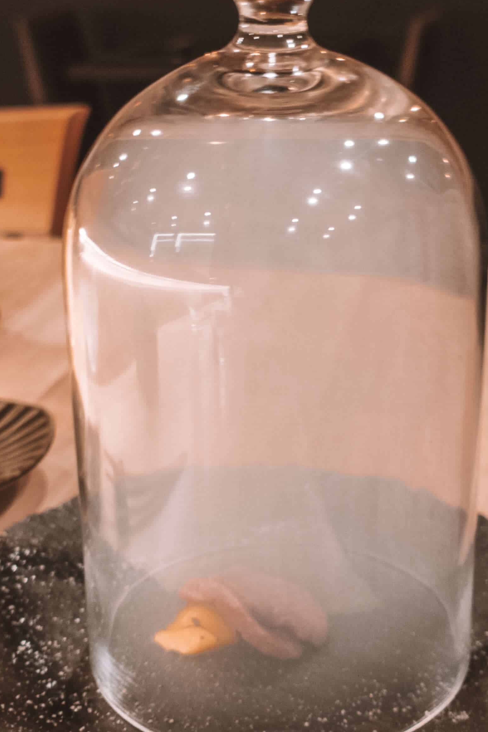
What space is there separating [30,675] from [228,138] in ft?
0.77

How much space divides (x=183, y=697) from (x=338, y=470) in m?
0.13

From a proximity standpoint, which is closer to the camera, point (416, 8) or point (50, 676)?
point (50, 676)

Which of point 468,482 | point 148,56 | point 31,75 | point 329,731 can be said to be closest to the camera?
point 329,731

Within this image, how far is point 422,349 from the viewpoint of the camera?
486 millimetres

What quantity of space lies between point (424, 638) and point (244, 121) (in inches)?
8.7

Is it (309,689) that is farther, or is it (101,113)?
(101,113)

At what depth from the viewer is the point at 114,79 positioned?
223cm

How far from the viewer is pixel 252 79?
1.37 ft

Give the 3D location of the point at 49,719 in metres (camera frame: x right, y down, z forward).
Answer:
(-0.08, 0.14, 0.43)

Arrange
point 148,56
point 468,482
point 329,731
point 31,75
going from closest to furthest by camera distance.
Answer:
point 329,731 < point 468,482 < point 31,75 < point 148,56

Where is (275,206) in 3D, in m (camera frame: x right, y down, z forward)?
(0.01, -0.07, 0.44)

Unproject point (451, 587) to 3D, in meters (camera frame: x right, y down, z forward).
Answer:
(0.09, 0.09, 0.47)

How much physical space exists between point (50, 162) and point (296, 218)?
41.6 inches

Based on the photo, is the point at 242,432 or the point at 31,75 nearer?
the point at 242,432

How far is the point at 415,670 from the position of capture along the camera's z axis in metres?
0.44

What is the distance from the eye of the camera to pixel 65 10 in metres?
2.46

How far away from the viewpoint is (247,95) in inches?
16.3

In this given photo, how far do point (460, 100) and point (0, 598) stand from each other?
8.01 feet

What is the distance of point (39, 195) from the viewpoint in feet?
4.74

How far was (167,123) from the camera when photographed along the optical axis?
43 centimetres

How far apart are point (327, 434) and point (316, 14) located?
7.84 feet

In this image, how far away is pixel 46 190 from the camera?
4.73 feet
